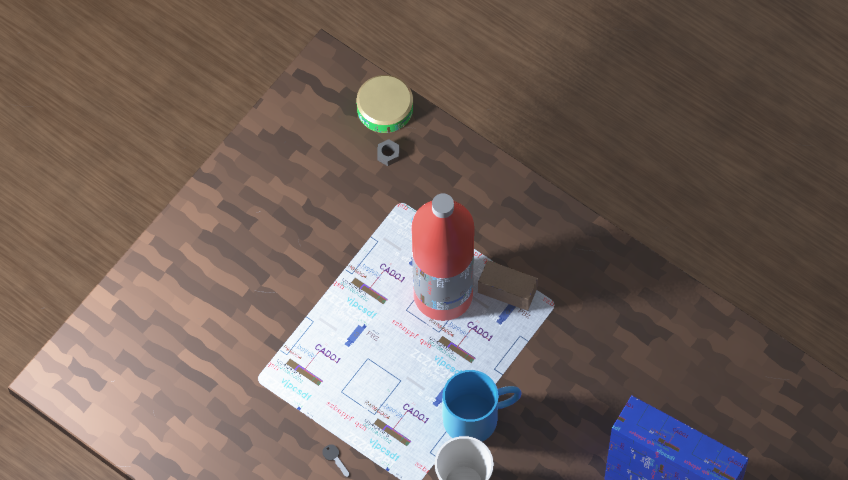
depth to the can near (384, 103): 4.32m
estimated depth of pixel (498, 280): 4.19m
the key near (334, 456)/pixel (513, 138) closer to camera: the key near (334, 456)
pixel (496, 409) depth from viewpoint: 4.07m
